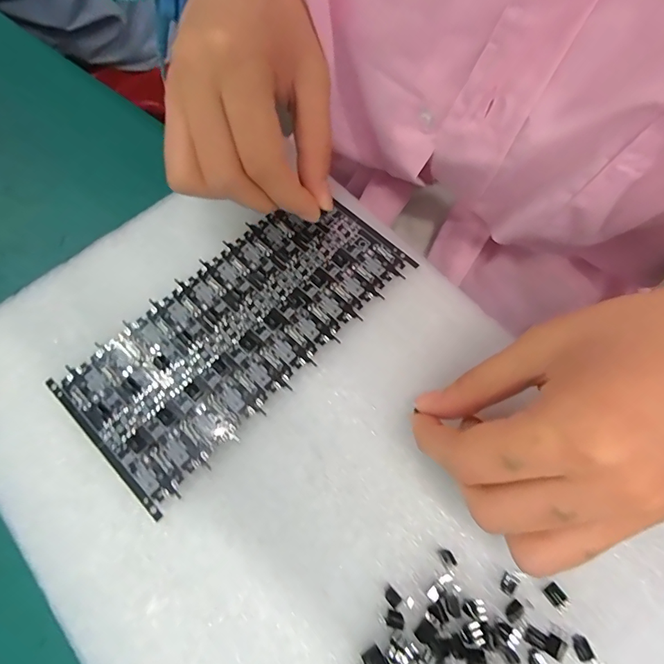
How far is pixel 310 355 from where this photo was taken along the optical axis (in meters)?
0.198

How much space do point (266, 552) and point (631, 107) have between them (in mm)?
212

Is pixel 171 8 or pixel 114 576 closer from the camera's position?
pixel 114 576

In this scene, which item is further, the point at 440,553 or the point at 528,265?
the point at 528,265

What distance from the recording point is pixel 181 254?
0.220 metres

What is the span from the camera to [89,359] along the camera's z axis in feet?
0.645

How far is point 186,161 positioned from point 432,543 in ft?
0.612

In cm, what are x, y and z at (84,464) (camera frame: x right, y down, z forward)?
(-10.6, 5.7, 18.2)

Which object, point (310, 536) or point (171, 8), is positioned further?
point (171, 8)

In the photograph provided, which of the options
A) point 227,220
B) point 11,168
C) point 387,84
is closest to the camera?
point 387,84

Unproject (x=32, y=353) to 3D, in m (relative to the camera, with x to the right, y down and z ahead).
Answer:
(-0.142, 0.010, 0.201)

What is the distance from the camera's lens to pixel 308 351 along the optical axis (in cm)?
19.8

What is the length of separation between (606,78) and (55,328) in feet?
0.832

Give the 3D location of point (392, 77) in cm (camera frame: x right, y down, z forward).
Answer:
(2.8, -11.6, 19.4)

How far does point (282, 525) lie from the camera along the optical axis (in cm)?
17.3

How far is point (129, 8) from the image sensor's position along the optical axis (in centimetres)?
64.9

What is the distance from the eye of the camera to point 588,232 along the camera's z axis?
0.674 feet

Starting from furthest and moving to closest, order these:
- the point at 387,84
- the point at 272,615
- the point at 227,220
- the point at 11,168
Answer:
the point at 11,168, the point at 227,220, the point at 387,84, the point at 272,615

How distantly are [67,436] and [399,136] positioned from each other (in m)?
0.211

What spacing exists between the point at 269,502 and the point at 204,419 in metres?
0.045

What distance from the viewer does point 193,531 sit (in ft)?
0.560

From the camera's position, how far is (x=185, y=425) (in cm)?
18.5

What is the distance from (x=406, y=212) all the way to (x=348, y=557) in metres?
0.215
